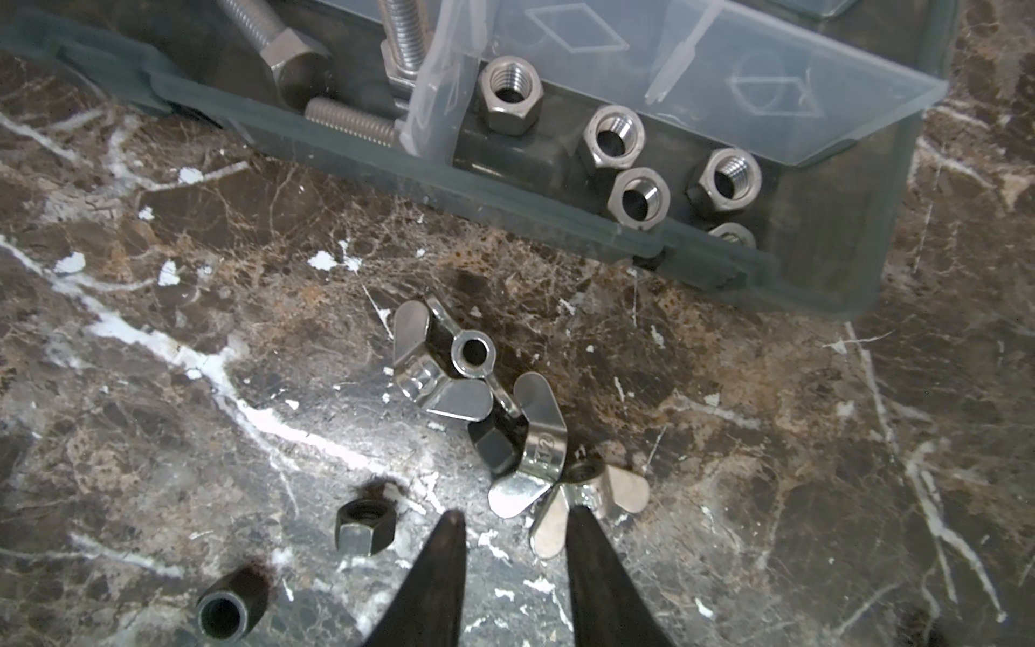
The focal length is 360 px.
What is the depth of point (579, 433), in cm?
15.8
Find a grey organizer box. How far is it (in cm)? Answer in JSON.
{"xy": [825, 259], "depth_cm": 13.2}
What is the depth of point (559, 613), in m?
0.157
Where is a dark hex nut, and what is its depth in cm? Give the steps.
Position in the image: (364, 529)
Edges: (336, 527), (394, 527)
Span in pixels = 394 - 336 = 58 px
Actual span ~ 2.1 cm
Depth = focal length * actual span / span in pixels = 360 * 2.1 / 58 = 13.0 cm
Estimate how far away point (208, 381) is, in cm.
15.2
